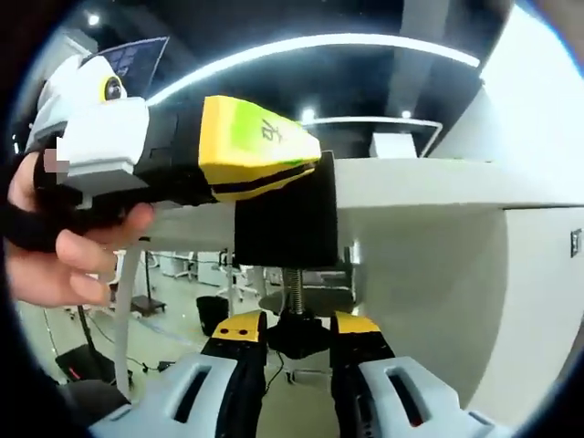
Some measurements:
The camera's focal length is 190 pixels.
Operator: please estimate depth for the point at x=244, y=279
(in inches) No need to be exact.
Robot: 97 in.
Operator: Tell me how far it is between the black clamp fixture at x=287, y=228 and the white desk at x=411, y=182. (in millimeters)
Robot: 61 mm.
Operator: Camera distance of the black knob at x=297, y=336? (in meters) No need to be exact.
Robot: 0.09 m.
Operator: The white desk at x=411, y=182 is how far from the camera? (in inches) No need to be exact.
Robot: 3 in.
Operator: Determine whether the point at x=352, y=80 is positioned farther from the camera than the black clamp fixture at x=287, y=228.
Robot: Yes.
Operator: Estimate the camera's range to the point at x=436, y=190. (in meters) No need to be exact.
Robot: 0.07 m.
